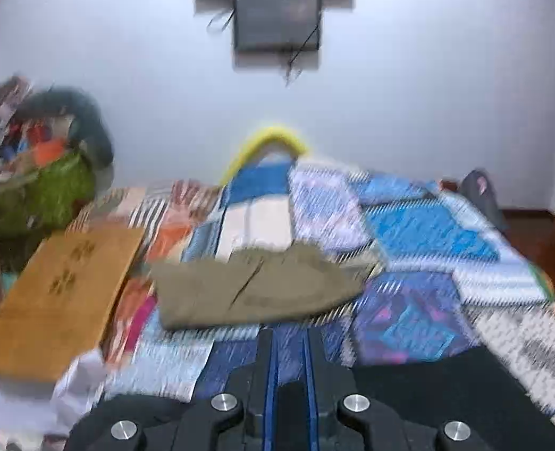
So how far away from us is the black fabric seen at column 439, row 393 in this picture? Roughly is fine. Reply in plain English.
Looks like 1 foot.
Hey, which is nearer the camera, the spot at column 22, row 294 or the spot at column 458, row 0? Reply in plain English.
Should be the spot at column 22, row 294.
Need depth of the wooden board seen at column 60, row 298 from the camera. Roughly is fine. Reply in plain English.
It's about 2 feet away.
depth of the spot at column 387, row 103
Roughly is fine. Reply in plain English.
Maybe 5 feet.
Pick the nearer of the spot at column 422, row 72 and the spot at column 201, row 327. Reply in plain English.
The spot at column 201, row 327.
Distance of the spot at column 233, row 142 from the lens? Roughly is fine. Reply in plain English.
Maybe 5 feet.
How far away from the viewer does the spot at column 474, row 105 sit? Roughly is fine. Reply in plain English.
The spot at column 474, row 105 sits about 5 feet away.
